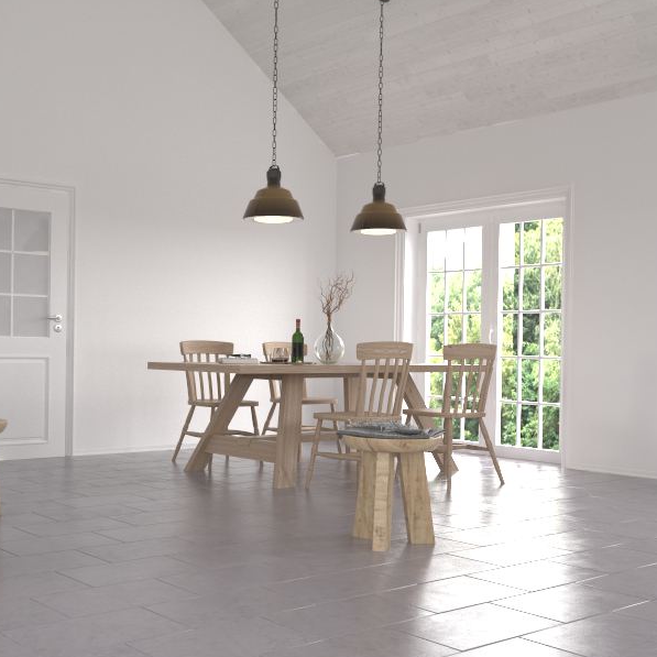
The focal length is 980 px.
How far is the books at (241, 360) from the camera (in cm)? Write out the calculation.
Edge pixels: (219, 361), (259, 360)
Actual size ≈ 25.9 cm
Size in pixels = sqrt((259 - 219)^2 + (361 - 360)^2) = 40 px
Depth = focal length * actual size / size in pixels = 980 * 25.9 / 40 = 634.5 cm
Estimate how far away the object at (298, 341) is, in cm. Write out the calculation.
Edge pixels: (298, 319), (297, 363)
Actual size ≈ 29.9 cm
Size in pixels = sqrt((298 - 297)^2 + (363 - 319)^2) = 44 px
Depth = focal length * actual size / size in pixels = 980 * 29.9 / 44 = 666.0 cm
